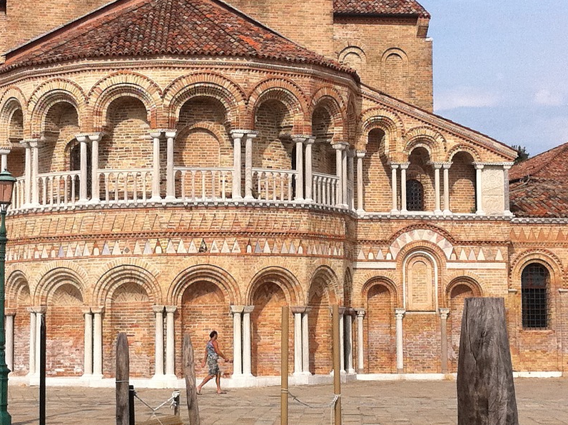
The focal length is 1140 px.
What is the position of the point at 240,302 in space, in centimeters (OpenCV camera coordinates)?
(-96, 197, 2494)

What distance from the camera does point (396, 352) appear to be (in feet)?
94.6

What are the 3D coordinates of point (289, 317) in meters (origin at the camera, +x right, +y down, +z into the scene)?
(0.12, 2.39, 25.97)

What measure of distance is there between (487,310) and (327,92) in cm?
1899

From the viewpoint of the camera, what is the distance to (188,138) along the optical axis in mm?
25948

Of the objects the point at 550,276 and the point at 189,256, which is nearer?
the point at 189,256

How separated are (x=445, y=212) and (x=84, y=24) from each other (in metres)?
10.5

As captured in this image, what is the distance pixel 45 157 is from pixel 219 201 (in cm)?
492

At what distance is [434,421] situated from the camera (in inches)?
719

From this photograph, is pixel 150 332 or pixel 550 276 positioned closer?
pixel 150 332

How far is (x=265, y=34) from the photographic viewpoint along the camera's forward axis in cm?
2730

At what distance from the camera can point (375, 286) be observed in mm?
29018

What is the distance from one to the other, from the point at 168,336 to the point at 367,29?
14.2 metres

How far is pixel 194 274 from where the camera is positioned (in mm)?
24982

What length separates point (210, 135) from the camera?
2603cm

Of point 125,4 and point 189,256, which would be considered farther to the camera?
point 125,4

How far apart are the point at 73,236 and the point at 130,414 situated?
1037cm

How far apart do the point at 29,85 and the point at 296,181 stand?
659 centimetres

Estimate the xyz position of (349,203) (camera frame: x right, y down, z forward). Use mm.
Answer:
(1605, -211, 28078)

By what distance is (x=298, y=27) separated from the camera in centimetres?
3068

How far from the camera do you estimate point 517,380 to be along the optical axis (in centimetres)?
2949
